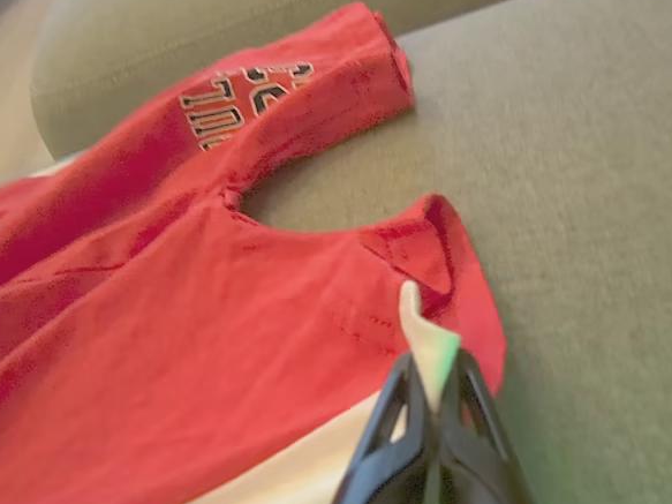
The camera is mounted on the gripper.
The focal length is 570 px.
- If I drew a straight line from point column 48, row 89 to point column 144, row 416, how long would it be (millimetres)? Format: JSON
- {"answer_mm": 464}
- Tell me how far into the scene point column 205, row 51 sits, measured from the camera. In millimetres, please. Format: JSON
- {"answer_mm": 494}
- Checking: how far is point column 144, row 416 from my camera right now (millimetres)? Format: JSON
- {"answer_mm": 187}
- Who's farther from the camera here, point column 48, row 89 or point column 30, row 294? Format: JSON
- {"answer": "point column 48, row 89"}
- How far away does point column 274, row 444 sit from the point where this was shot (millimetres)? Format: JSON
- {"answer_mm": 156}
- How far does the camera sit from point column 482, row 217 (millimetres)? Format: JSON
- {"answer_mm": 198}
